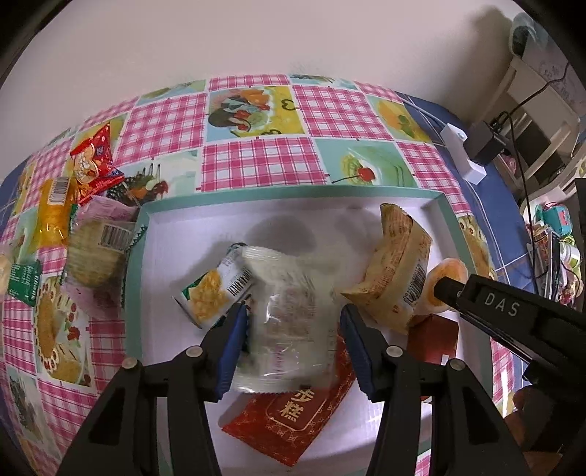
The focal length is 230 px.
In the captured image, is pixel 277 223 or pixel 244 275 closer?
pixel 244 275

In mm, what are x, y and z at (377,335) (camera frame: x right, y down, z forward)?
(36, 36, 86)

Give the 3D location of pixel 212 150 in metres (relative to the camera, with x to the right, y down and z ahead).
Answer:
(-0.086, -0.109, 0.216)

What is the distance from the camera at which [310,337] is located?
10.3 cm

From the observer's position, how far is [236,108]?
24.2cm

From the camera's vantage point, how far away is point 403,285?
0.454 feet

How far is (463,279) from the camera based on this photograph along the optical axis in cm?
13.3

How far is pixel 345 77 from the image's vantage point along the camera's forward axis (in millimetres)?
312

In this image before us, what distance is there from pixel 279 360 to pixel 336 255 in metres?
0.107

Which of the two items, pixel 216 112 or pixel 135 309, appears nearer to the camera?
pixel 135 309

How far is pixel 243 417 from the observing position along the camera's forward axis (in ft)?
0.390

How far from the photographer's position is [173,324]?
5.75 inches

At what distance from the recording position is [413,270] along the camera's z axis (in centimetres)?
14.3

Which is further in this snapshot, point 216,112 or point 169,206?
point 216,112

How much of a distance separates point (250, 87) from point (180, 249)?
0.843 ft

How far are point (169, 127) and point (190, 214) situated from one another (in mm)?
152

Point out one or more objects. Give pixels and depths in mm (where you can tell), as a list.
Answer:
- red packet (289, 421): 120 mm
- round cake packet (95, 256)
- red bag (95, 161)
- clear white snack packet (289, 315)
- tan packet (395, 271): 139 mm
- corn-print packet (210, 293): 135 mm

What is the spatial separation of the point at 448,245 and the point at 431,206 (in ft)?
0.155
